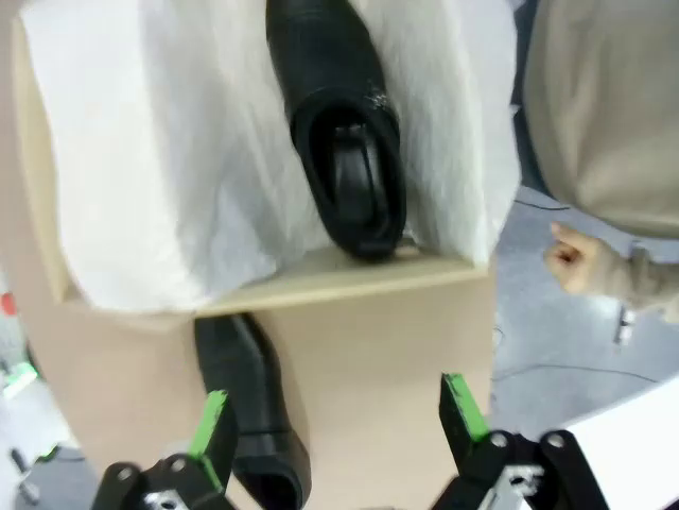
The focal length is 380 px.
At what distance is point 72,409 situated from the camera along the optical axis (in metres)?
0.433

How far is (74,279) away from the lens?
1.172 feet

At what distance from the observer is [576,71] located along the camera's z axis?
318 mm

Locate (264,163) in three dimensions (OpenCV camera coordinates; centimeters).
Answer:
(-6.8, -9.2, 34.9)

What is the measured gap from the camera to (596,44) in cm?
27.9

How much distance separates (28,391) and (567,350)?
179.8cm

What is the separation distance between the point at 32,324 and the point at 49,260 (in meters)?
0.146

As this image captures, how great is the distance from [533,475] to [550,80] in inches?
16.75

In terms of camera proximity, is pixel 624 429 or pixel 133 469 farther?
pixel 624 429

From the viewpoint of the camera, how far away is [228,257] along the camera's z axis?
0.908 ft

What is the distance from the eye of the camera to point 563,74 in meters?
0.336

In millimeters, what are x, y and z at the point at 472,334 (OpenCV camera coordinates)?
(148, 79, 406)

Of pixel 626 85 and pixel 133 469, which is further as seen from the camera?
pixel 626 85

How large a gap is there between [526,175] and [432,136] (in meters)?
0.329

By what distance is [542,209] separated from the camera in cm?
126.7

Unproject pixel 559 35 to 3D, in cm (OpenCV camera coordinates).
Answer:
(24.3, -24.9, 32.4)

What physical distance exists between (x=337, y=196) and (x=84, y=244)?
24.1 cm

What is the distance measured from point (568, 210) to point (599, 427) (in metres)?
1.021

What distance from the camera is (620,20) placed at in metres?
0.240

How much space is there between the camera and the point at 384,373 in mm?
415

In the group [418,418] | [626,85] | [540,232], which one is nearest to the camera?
[626,85]

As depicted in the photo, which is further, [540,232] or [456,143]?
[540,232]

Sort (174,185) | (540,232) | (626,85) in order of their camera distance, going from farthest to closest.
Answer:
(540,232), (626,85), (174,185)
